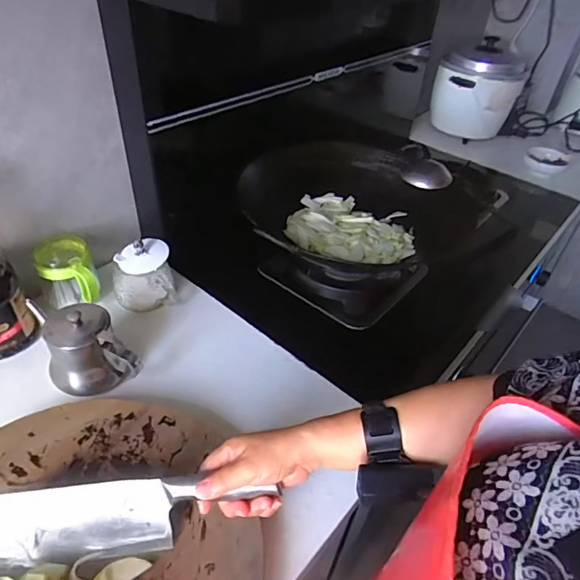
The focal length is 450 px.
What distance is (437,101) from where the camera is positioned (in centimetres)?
130.2

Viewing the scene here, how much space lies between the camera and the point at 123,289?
0.737 meters

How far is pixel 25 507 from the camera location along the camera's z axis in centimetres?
43.3

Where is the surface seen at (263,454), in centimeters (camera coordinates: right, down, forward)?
(-2.6, 16.0, 43.7)

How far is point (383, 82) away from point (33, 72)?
1.052 metres

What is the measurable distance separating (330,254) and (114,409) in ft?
1.308

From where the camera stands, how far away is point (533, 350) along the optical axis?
6.825 ft

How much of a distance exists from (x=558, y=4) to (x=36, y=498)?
6.184 ft

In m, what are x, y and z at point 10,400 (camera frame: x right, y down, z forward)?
(-0.425, 0.169, 0.684)

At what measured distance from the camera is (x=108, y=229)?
809 millimetres

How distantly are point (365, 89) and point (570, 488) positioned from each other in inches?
53.37

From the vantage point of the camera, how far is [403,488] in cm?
41.4

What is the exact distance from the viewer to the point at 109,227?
2.655 feet

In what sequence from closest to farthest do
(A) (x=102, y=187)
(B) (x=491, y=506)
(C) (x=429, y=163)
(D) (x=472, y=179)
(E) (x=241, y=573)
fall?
(B) (x=491, y=506)
(E) (x=241, y=573)
(A) (x=102, y=187)
(C) (x=429, y=163)
(D) (x=472, y=179)

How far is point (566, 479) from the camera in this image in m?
0.257

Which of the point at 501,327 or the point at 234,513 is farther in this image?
the point at 501,327

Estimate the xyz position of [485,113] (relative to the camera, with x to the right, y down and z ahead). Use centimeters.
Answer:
(56.1, -50.6, 128.8)

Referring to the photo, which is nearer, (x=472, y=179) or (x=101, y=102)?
(x=101, y=102)

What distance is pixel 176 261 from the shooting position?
1.051 metres

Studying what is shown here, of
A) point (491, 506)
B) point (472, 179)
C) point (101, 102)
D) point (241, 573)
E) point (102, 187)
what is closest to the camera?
point (491, 506)

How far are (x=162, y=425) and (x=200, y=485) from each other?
0.142 meters

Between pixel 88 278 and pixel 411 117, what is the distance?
1170 millimetres

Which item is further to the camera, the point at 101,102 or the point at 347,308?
the point at 347,308
